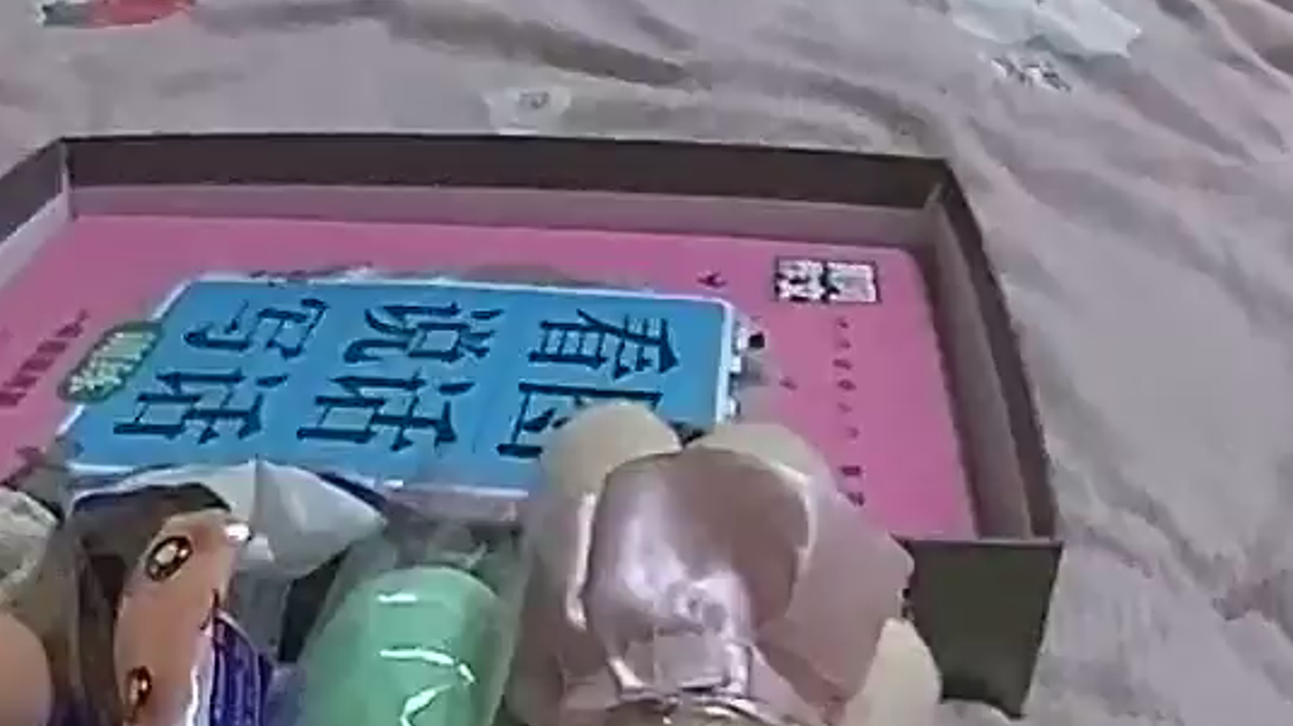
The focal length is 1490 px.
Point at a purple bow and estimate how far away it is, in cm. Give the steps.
Position in the image: (724, 580)
Edges: (523, 594), (904, 583)
Span in pixels = √((904 - 523)² + (594 - 583)²) = 381 px
Real span ≈ 5.3 cm
Depth = focal length × real span / span in pixels = 1490 × 5.3 / 381 = 20.7 cm
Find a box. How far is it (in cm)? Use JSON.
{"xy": [859, 276], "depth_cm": 44.9}
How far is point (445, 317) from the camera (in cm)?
41.6
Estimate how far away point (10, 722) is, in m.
0.228
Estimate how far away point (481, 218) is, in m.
0.472
